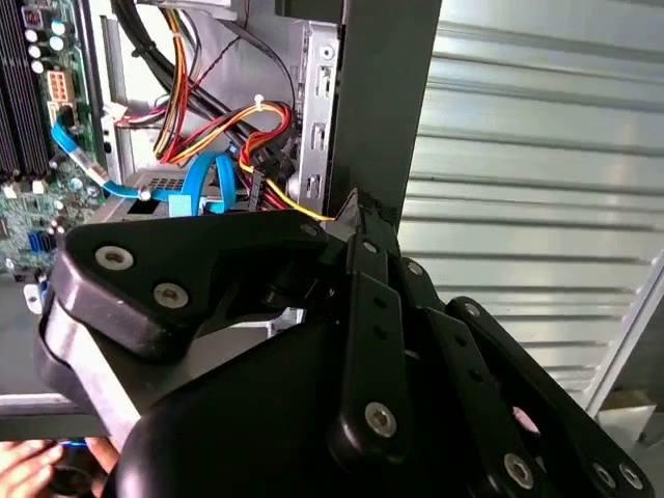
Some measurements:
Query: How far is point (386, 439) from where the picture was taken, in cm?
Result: 6.2 cm
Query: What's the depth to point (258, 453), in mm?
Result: 58 mm
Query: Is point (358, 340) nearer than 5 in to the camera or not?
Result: yes
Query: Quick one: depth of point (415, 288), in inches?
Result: 4.7 in
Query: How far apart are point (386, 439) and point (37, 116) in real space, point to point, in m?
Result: 0.335 m
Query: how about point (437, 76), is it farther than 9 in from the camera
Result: yes
